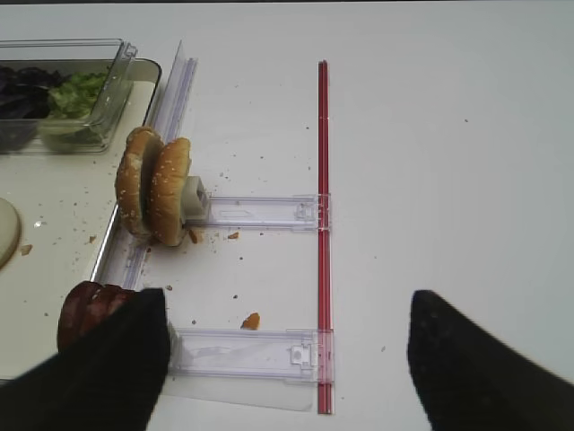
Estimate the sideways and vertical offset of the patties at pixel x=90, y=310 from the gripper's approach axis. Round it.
Shift 13 centimetres to the left and 10 centimetres down.

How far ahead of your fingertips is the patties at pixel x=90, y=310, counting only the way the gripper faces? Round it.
I'd say 15 centimetres.

